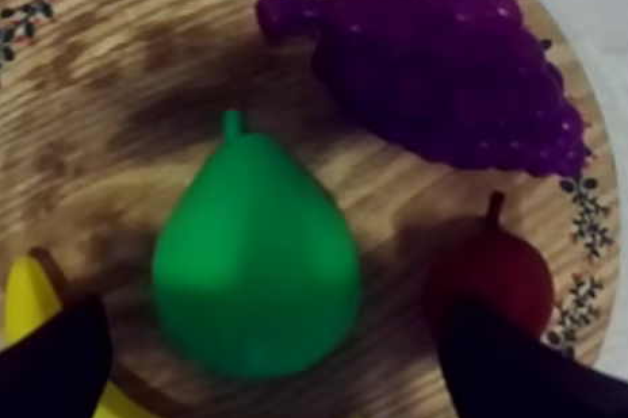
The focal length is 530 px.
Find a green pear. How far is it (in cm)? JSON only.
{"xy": [252, 263], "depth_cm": 14.5}
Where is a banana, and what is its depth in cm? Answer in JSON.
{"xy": [29, 298], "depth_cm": 16.8}
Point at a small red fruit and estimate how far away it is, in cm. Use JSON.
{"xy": [494, 276], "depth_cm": 15.8}
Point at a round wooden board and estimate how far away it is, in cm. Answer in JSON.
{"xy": [56, 114], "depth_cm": 19.1}
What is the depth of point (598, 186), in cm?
19.1
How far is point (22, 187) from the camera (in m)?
0.189
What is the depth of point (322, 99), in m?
0.199
